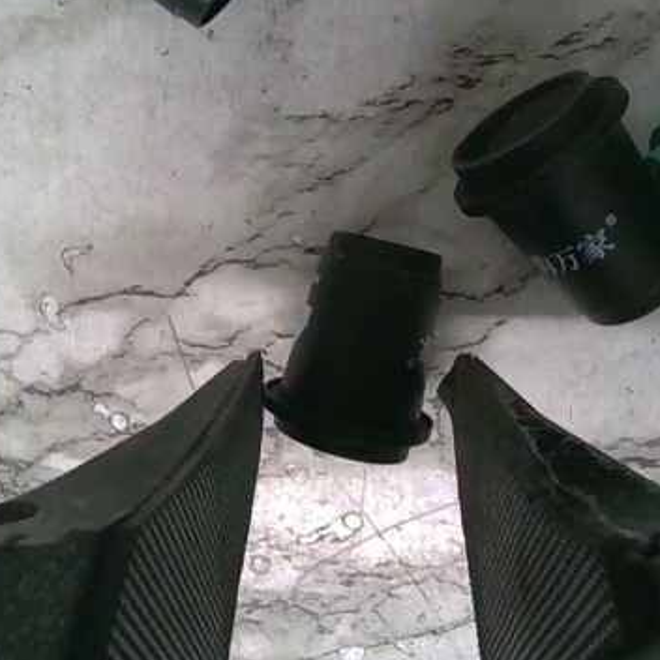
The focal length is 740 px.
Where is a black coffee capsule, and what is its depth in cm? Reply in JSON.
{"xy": [554, 167], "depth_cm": 12.6}
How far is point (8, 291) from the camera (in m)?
0.183
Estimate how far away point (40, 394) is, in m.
0.189
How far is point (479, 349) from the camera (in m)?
0.170
